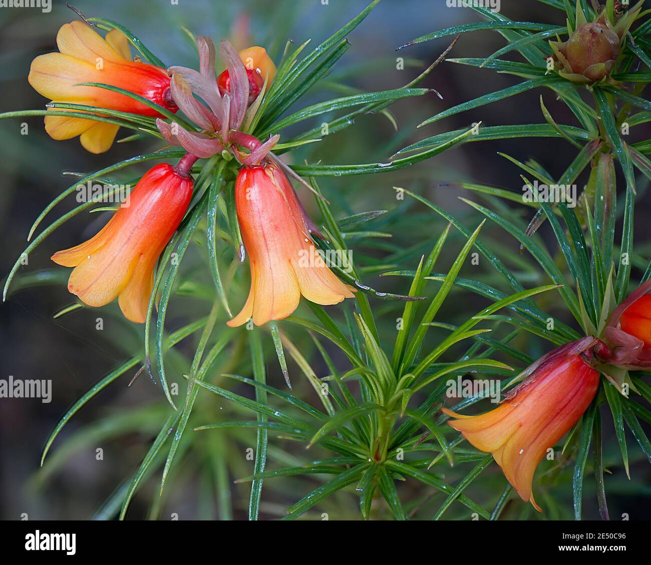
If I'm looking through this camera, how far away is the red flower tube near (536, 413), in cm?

14.9 centimeters.

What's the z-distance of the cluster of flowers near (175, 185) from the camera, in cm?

14.8 centimeters.

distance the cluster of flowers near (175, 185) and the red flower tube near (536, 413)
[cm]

7.9 centimeters.

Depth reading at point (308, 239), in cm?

15.0 centimeters.

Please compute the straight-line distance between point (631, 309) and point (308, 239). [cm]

6.1 centimeters.

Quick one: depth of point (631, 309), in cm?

14.9 centimeters.

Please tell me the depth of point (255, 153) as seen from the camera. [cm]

14.4 centimeters.

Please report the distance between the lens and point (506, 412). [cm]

15.0 centimeters.

